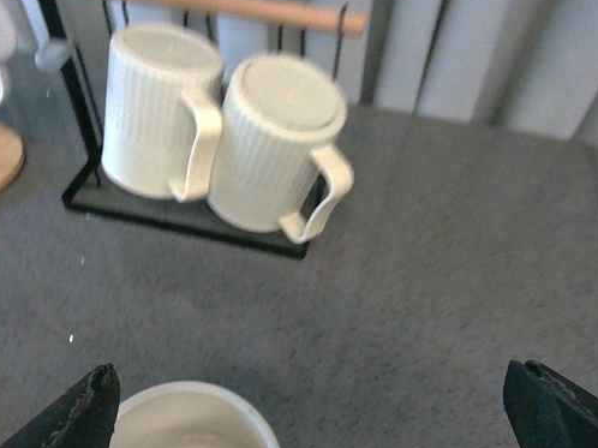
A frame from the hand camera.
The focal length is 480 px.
How much up-down offset separates the small white cup at column 283, row 107 from the TCP's approach line in the tool frame?
up 8 mm
How far is the small white cup at column 283, row 107 in front of your fingers, counting only the direction they point?
roughly 222 mm
